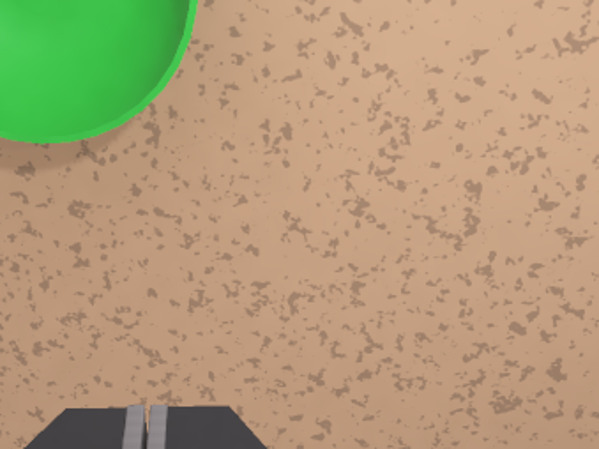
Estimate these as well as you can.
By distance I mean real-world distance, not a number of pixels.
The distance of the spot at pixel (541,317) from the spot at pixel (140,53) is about 222 mm.
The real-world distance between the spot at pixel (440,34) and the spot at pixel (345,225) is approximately 99 mm.
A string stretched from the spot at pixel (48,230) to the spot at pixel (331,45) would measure 168 mm.
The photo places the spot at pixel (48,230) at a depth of 407 mm.
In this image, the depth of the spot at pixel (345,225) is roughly 392 mm.
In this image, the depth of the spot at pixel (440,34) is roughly 344 mm.
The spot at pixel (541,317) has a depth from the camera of 408 mm.
